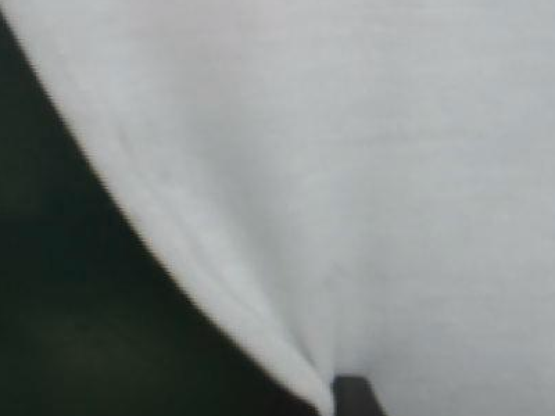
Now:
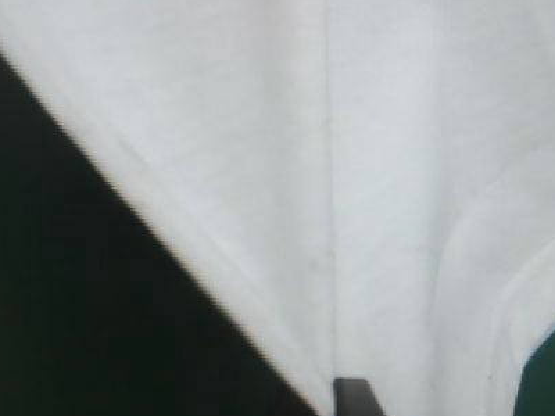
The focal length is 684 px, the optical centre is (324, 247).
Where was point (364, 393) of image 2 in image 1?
on the gripper
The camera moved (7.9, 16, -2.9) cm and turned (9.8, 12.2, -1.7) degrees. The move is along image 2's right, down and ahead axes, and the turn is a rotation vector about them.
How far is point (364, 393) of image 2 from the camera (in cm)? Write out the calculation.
In image 1: it moves with the camera, so can't triangulate
Estimated depth ≈ 10.9 cm
